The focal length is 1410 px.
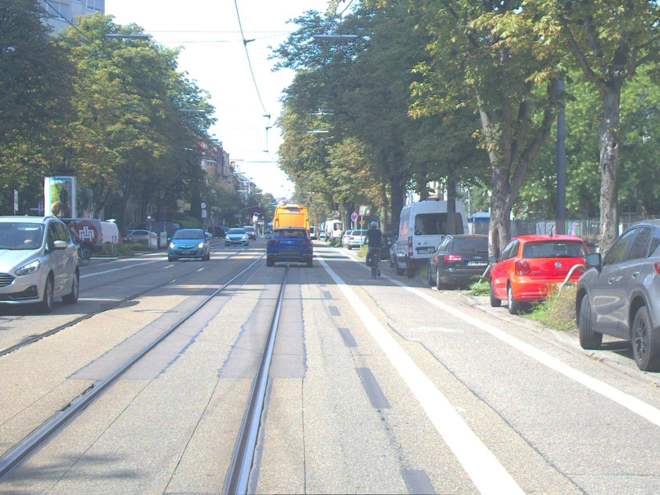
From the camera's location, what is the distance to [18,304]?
23417 mm

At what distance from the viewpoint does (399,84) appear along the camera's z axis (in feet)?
170

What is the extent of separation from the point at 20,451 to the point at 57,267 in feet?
48.8

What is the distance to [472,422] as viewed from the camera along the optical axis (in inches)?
428

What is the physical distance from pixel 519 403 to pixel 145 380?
3589 mm

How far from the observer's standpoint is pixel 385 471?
8.62 metres

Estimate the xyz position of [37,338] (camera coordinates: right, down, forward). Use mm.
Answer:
(-3719, 1154, 17985)

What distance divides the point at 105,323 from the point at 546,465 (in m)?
12.4

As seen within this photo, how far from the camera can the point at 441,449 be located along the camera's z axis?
959 cm

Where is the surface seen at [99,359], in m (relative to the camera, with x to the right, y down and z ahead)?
(-2.49, 1.20, 15.28)

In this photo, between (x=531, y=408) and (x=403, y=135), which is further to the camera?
(x=403, y=135)

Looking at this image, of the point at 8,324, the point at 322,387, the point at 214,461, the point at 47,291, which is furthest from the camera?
the point at 47,291

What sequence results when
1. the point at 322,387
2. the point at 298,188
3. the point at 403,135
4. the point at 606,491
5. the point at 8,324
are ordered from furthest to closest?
the point at 298,188, the point at 403,135, the point at 8,324, the point at 322,387, the point at 606,491

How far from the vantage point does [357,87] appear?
60672mm

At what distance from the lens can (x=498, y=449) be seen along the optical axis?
9.72 meters

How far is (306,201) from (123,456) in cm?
6339

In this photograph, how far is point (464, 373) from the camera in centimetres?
1456

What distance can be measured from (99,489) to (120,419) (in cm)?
285

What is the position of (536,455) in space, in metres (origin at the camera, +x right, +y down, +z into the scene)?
(1.38, 1.37, 9.40)

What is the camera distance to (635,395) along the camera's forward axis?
43.1 feet

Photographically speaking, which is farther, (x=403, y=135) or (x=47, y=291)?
(x=403, y=135)

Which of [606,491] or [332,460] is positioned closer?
[606,491]

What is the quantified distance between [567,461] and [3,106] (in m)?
44.9
